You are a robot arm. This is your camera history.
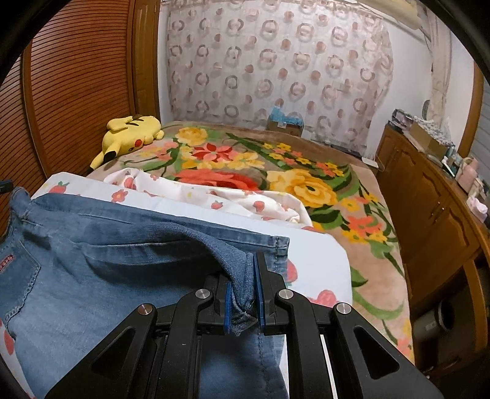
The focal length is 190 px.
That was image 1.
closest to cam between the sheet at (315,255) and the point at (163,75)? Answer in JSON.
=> {"answer": "sheet at (315,255)"}
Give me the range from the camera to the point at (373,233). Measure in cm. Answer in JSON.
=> {"answer_cm": 57.7}
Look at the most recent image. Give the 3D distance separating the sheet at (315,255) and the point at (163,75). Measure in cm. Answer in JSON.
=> {"answer_cm": 223.0}
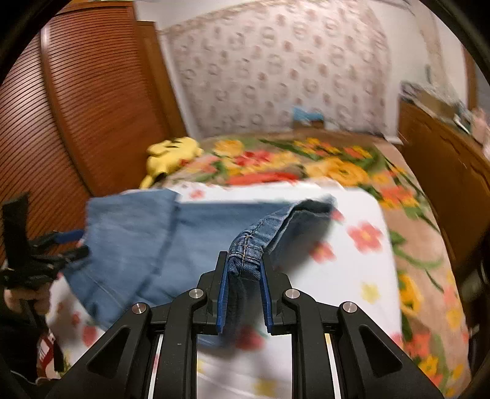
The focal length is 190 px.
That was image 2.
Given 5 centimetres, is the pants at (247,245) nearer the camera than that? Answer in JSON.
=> {"answer": false}
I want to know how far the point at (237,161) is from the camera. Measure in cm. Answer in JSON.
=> {"answer_cm": 111.5}
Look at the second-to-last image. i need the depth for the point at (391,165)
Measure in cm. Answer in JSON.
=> {"answer_cm": 124.1}
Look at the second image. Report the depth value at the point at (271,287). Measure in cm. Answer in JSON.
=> {"answer_cm": 8.7}
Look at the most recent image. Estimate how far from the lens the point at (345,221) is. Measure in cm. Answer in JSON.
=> {"answer_cm": 26.5}
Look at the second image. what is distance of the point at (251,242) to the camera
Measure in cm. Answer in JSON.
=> {"answer_cm": 13.5}
